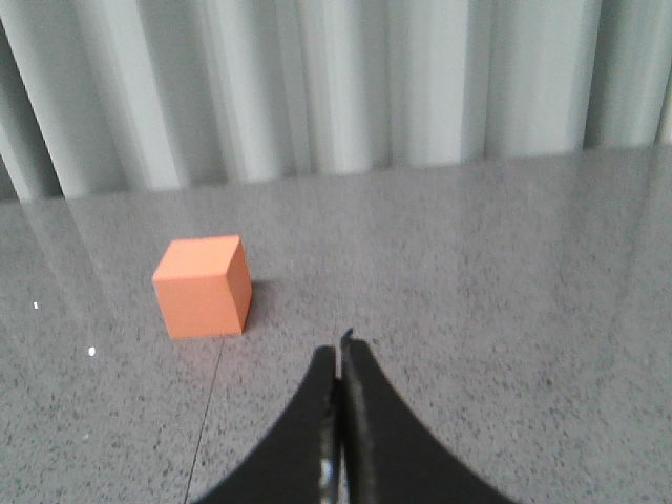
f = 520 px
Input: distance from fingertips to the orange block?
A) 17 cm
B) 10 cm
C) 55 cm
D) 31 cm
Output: D) 31 cm
